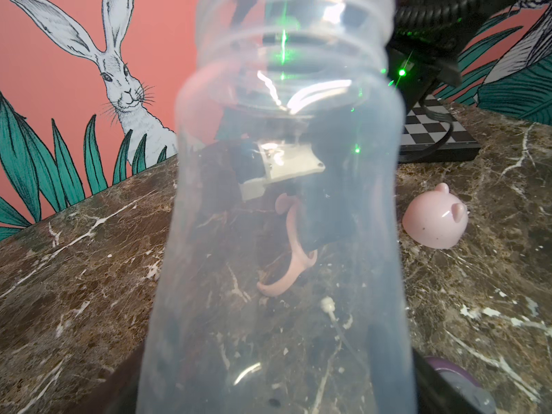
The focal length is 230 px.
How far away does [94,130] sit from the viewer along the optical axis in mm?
425

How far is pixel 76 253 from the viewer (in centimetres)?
35.2

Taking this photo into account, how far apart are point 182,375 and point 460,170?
48.3 cm

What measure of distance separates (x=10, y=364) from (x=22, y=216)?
277 mm

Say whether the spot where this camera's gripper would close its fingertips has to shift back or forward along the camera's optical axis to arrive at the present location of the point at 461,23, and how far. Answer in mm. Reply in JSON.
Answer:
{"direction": "forward", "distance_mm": 35}

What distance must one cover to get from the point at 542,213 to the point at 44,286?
69.8cm

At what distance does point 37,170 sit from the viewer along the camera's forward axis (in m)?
0.397

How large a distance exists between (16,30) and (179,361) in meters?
0.503

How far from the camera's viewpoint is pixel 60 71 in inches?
14.18

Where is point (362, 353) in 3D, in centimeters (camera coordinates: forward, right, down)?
(8.6, 3.1, 4.9)

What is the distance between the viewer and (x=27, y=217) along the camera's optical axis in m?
0.419

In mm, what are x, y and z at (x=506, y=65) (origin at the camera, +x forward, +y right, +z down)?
(523, 511, -293)

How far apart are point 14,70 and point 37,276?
0.289m

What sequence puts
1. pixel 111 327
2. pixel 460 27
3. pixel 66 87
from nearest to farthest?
pixel 460 27, pixel 111 327, pixel 66 87

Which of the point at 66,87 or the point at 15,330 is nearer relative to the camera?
the point at 15,330

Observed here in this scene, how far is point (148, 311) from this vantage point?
11.16 inches

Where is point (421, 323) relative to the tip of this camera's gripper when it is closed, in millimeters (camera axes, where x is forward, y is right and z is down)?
(156, 156, 66)

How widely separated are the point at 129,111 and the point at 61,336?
37.1 cm

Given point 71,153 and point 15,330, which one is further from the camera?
point 71,153

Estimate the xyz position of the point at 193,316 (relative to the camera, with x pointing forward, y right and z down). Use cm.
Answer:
(18.5, -6.6, 8.2)

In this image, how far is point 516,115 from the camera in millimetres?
551

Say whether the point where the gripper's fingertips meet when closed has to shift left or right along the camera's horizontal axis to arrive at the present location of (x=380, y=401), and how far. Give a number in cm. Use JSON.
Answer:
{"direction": "right", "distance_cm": 3.9}

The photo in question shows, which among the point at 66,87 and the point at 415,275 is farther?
the point at 66,87

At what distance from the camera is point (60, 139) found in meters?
0.398

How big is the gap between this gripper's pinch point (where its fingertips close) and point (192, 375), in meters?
0.048

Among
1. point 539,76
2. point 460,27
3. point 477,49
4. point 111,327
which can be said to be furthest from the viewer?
point 477,49

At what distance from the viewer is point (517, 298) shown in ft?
0.861
